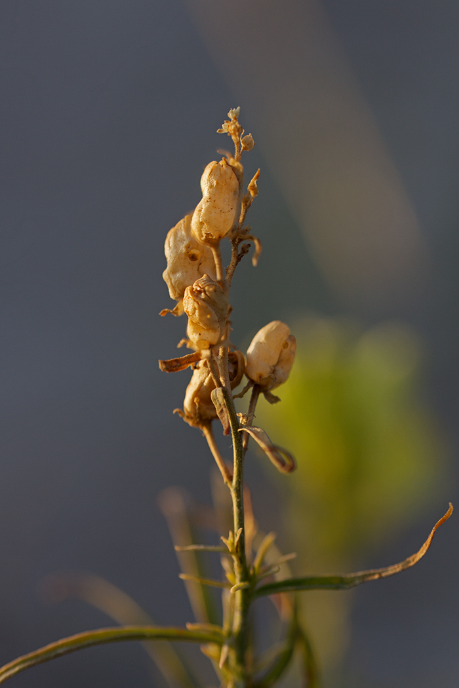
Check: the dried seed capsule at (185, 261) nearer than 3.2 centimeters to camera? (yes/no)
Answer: No.
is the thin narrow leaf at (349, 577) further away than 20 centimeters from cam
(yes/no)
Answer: No.
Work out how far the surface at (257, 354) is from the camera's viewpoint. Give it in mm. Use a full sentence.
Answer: The distance from the camera to the surface at (257, 354) is 69 millimeters.
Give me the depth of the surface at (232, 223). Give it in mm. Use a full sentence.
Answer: The z-distance from the camera to the surface at (232, 223) is 65 millimeters.
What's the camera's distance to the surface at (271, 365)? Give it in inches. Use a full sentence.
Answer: The surface at (271, 365) has a depth from the camera of 2.7 inches.
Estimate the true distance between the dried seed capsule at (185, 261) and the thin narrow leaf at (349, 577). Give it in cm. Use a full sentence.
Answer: The distance separating the dried seed capsule at (185, 261) and the thin narrow leaf at (349, 577) is roughly 4.0 centimeters.
